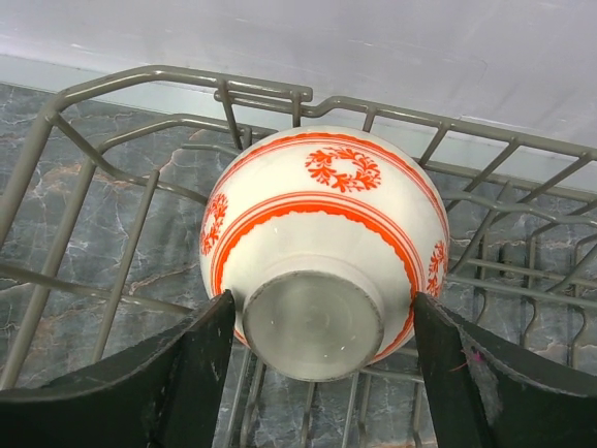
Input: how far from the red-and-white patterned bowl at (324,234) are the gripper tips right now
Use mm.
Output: 30 mm.
